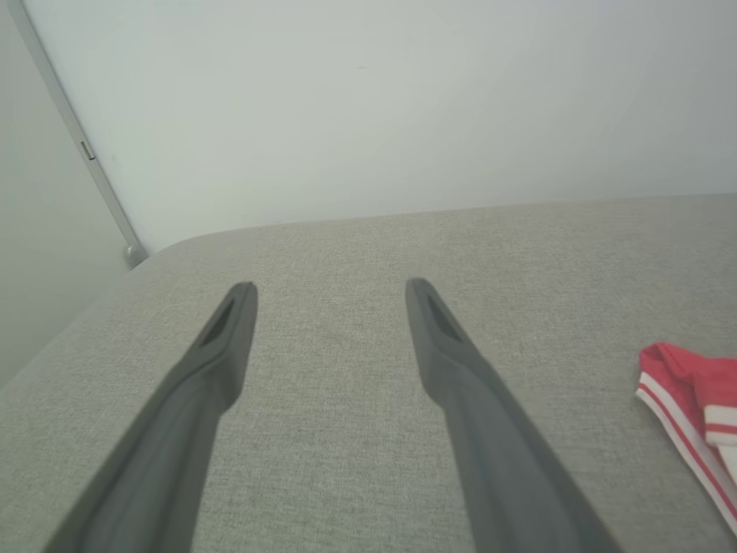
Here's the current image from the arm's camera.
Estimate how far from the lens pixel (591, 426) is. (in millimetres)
206 mm

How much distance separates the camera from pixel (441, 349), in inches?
3.1 in

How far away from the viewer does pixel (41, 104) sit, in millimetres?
611 mm

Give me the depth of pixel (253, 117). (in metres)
0.638 m

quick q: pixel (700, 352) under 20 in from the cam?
Yep

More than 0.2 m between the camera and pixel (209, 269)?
Yep

